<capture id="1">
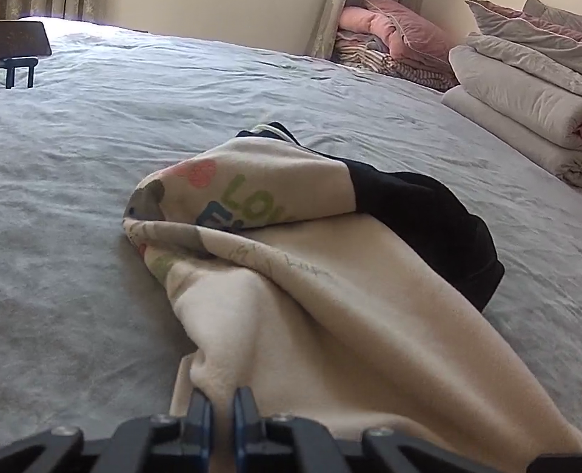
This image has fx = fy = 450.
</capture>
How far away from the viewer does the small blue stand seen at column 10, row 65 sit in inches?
23.6
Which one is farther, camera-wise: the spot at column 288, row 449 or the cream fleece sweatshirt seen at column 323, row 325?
cream fleece sweatshirt seen at column 323, row 325
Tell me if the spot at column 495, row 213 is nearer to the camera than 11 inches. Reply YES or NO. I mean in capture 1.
NO.
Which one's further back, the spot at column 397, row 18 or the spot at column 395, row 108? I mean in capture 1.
spot at column 397, row 18
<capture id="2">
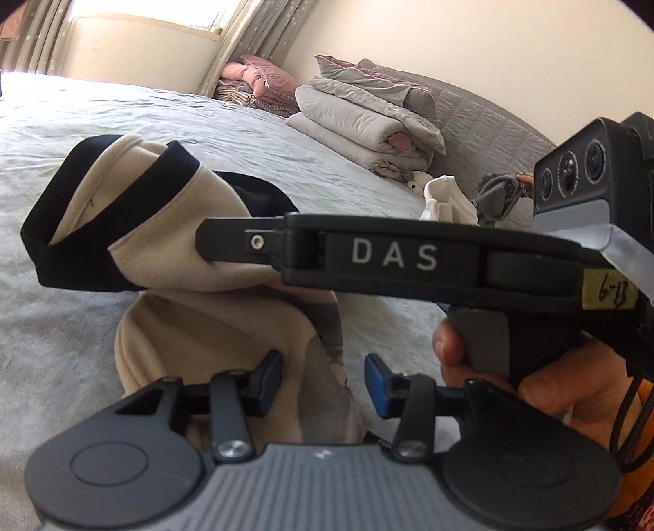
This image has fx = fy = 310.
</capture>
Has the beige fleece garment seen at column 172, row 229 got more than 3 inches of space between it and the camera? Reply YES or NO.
YES.
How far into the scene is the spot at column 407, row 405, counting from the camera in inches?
3.2
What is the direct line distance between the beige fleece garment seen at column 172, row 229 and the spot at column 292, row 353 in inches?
3.3
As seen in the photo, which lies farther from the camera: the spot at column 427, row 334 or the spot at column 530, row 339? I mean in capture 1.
spot at column 530, row 339
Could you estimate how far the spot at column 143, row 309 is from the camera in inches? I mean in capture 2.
5.5
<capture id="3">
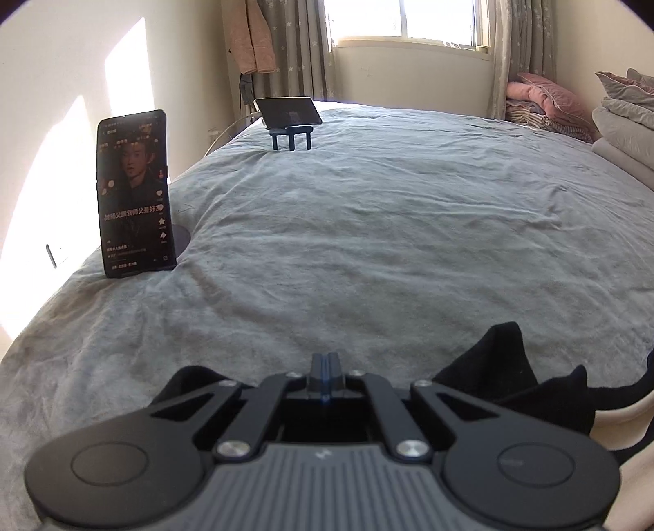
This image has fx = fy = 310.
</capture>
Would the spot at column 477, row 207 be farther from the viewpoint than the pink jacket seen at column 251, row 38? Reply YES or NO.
NO.
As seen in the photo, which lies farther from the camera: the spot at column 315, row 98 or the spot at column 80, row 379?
spot at column 315, row 98
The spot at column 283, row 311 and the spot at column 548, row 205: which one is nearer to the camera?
spot at column 283, row 311
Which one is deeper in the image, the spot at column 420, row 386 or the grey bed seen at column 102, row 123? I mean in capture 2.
grey bed seen at column 102, row 123
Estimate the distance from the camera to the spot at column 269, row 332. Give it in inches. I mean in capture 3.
7.6
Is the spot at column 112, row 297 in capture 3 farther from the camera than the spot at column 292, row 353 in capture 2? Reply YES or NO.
YES.
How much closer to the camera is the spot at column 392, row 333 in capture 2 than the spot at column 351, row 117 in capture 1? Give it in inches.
23.9
